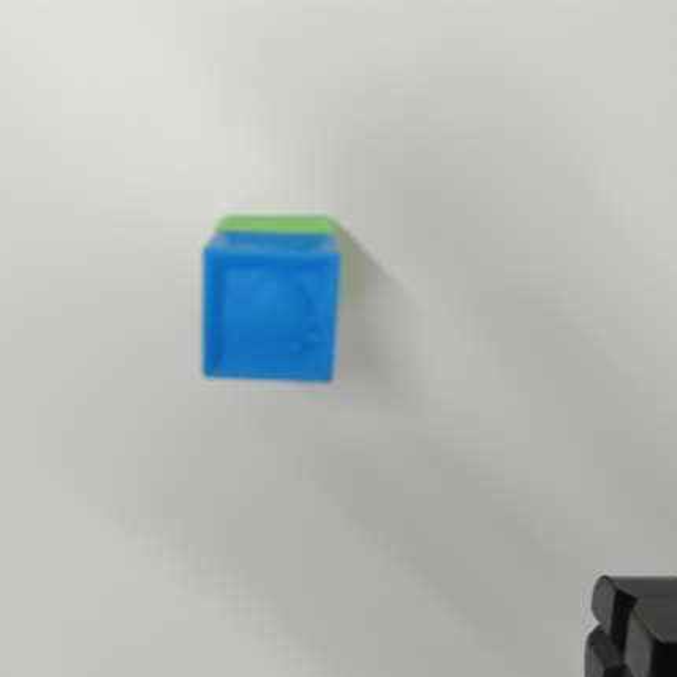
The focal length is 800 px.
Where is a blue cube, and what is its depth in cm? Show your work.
Pixel: (271, 285)
Edge pixels: (267, 379), (272, 235)
Size in the image = √((272 - 267)² + (379 - 235)²) = 144 px
Actual size ≈ 6.1 cm
Distance = focal length · actual size / size in the image = 800 · 6.1 / 144 = 33.9 cm
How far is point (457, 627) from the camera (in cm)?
47.8
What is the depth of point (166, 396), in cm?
43.7
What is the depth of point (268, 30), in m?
0.39
